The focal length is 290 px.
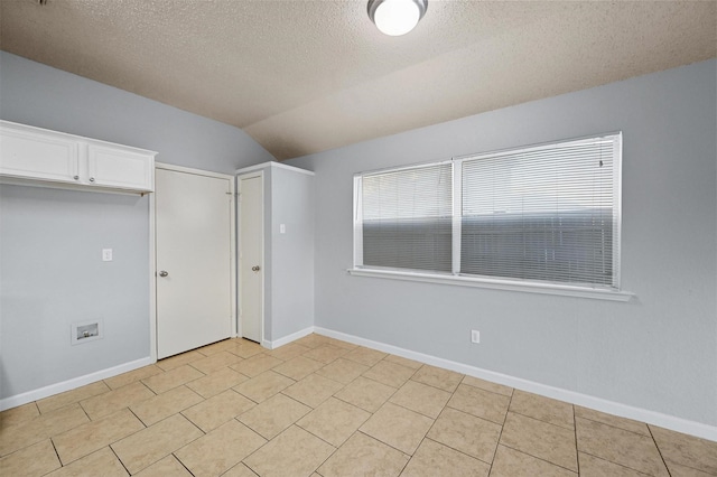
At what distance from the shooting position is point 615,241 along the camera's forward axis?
2.21 metres

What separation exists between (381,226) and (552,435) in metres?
2.36

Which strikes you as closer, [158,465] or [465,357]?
[158,465]

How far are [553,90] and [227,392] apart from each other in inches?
146

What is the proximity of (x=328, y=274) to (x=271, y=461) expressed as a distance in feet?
7.60

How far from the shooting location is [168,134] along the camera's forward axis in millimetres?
3207

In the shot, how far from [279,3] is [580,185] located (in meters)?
2.52

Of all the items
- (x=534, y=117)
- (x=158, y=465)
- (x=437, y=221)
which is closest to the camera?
(x=158, y=465)

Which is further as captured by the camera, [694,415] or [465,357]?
[465,357]

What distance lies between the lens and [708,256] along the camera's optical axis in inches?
76.3

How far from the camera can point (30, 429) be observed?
2043 mm

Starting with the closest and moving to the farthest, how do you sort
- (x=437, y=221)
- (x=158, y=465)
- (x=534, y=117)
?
(x=158, y=465)
(x=534, y=117)
(x=437, y=221)

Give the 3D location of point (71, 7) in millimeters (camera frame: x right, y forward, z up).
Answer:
(-1798, 1829, 1447)

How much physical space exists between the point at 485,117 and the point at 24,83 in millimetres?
3893

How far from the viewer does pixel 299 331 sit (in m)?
3.86

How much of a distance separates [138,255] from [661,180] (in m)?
4.49

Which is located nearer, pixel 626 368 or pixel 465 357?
pixel 626 368

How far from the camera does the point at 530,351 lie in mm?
2531

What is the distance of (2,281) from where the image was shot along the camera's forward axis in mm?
2254

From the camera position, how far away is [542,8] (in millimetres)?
1741

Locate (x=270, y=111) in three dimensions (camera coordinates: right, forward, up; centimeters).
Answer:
(-98, 327, 142)

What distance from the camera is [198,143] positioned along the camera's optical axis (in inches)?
136

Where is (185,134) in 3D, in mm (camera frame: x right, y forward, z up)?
(-1980, 3344, 1185)
